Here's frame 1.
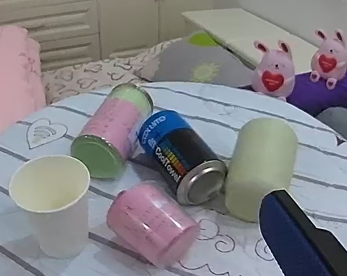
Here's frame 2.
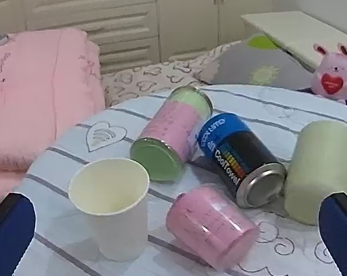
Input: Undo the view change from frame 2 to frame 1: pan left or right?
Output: left
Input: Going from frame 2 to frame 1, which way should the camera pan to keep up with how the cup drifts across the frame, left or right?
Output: left
